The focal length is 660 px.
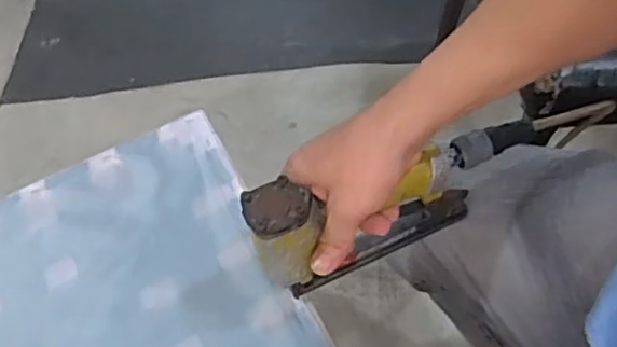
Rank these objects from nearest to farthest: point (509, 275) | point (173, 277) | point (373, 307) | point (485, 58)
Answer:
point (485, 58)
point (509, 275)
point (173, 277)
point (373, 307)

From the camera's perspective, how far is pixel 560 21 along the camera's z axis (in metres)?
0.437

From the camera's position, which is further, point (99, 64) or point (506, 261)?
point (99, 64)

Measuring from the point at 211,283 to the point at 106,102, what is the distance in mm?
764

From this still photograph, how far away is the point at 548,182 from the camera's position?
560mm

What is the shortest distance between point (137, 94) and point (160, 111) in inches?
2.18

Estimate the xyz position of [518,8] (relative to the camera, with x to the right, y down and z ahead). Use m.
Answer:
(0.139, -0.110, 0.436)

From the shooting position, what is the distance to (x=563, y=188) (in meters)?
0.542

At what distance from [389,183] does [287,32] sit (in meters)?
1.060

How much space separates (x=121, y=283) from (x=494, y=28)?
40.8 cm

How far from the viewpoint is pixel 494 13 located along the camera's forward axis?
0.440 meters

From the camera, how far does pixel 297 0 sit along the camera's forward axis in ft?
5.018

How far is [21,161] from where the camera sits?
1.196 meters

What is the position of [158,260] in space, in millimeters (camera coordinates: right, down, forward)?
(-146, 84, 639)

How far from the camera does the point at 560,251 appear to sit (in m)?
0.519

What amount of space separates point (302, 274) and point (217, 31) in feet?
3.313

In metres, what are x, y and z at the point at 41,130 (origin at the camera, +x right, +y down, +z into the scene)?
(-0.496, -0.079, 1.224)

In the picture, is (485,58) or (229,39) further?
(229,39)

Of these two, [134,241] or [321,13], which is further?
[321,13]

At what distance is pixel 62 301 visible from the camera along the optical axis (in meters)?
0.615

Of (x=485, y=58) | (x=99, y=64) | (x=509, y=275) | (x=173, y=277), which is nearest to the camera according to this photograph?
(x=485, y=58)

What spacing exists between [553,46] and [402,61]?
91.0 cm

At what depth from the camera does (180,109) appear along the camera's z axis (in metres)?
1.308
